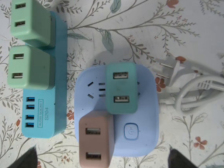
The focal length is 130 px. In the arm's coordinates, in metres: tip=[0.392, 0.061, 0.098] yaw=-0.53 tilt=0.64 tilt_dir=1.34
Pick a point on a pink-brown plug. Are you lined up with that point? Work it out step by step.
Pink-brown plug: pixel (94, 139)
Where the gripper would land if it went straight down: (104, 150)
Gap right in the image ≈ -0.007 m
Gap up in the image ≈ 0.008 m
Image right, in the arm's axes = (cos(yaw), sin(yaw)) = (cos(-0.53), sin(-0.53)) = (0.863, -0.506)
Image up, in the arm's axes = (-sin(yaw), cos(yaw)) = (0.506, 0.863)
Move = gap right × image right + gap up × image up = -0.007 × (0.863, -0.506) + 0.008 × (0.506, 0.863) = (-0.002, 0.010) m
New position = tip + move = (0.392, 0.061) + (-0.002, 0.010) = (0.390, 0.071) m
Distance to move = √((-0.002)² + 0.010²) = 0.010 m
Lined up (within 0.02 m)? 0.010 < 0.02, so yes
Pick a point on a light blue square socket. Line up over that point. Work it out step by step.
Light blue square socket: pixel (144, 109)
Where the gripper would land if it went straight down: (104, 150)
Gap right in the image ≈ 0.036 m
Gap up in the image ≈ 0.028 m
Image right, in the arm's axes = (cos(yaw), sin(yaw)) = (cos(-0.53), sin(-0.53)) = (0.863, -0.506)
Image up, in the arm's axes = (-sin(yaw), cos(yaw)) = (0.506, 0.863)
Move = gap right × image right + gap up × image up = 0.036 × (0.863, -0.506) + 0.028 × (0.506, 0.863) = (0.045, 0.006) m
New position = tip + move = (0.392, 0.061) + (0.045, 0.006) = (0.437, 0.067) m
Distance to move = √(0.045² + 0.006²) = 0.045 m
Lined up to begin with (within 0.02 m)? 0.045 ≥ 0.02, so no
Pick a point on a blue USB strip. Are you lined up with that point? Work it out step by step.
Blue USB strip: pixel (52, 112)
Where the gripper would land if it went straight down: (104, 150)
Gap right in the image ≈ -0.076 m
Gap up in the image ≈ 0.023 m
Image right, in the arm's axes = (cos(yaw), sin(yaw)) = (cos(-0.53), sin(-0.53)) = (0.863, -0.506)
Image up, in the arm's axes = (-sin(yaw), cos(yaw)) = (0.506, 0.863)
Move = gap right × image right + gap up × image up = -0.076 × (0.863, -0.506) + 0.023 × (0.506, 0.863) = (-0.054, 0.058) m
New position = tip + move = (0.392, 0.061) + (-0.054, 0.058) = (0.338, 0.119) m
Distance to move = √((-0.054)² + 0.058²) = 0.079 m
Lined up (within 0.02 m)? 0.079 ≥ 0.02, so no
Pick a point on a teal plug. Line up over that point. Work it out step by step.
Teal plug: pixel (122, 88)
Where the gripper would land if it went straight down: (104, 150)
Gap right in the image ≈ 0.016 m
Gap up in the image ≈ 0.046 m
Image right, in the arm's axes = (cos(yaw), sin(yaw)) = (cos(-0.53), sin(-0.53)) = (0.863, -0.506)
Image up, in the arm's axes = (-sin(yaw), cos(yaw)) = (0.506, 0.863)
Move = gap right × image right + gap up × image up = 0.016 × (0.863, -0.506) + 0.046 × (0.506, 0.863) = (0.037, 0.032) m
New position = tip + move = (0.392, 0.061) + (0.037, 0.032) = (0.429, 0.093) m
Distance to move = √(0.037² + 0.032²) = 0.049 m
Lined up to begin with (within 0.02 m)? 0.049 ≥ 0.02, so no
